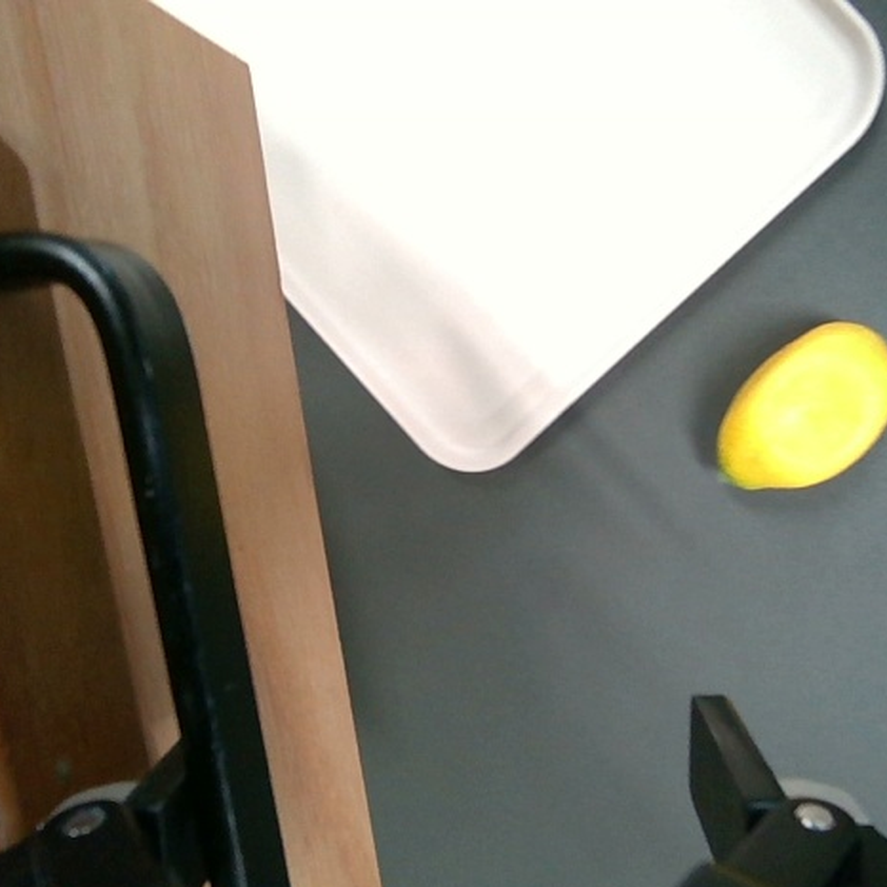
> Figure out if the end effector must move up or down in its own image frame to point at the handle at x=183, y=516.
up
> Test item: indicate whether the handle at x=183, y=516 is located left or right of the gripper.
left
